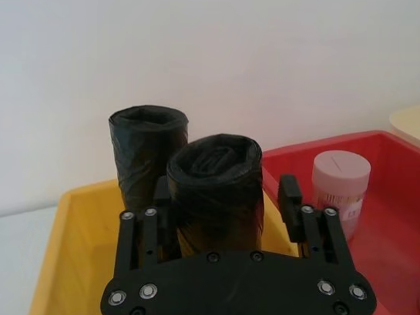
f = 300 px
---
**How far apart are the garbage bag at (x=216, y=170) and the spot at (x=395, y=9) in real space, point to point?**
Approx. 37.8 cm

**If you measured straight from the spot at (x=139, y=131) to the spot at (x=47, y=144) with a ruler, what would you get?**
Approx. 24.4 cm

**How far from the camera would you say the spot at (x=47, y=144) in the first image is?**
Approx. 37.4 cm

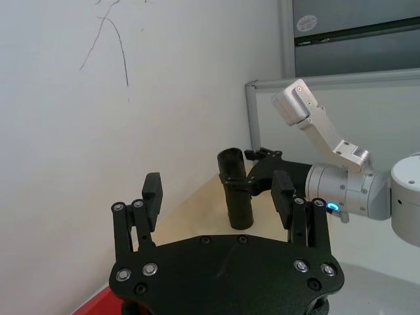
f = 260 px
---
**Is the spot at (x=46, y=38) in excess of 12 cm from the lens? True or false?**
True

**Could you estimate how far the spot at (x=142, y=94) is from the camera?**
Approx. 43.0 cm

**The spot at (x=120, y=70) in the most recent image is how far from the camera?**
Approx. 39.0 cm

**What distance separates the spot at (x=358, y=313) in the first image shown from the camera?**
Approx. 9.7 cm

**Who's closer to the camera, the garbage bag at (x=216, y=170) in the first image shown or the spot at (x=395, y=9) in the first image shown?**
The garbage bag at (x=216, y=170) in the first image shown

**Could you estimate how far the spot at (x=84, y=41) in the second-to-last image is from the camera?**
Approx. 31.9 cm

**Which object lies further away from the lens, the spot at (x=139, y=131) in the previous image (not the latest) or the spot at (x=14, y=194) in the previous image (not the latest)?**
The spot at (x=14, y=194) in the previous image (not the latest)

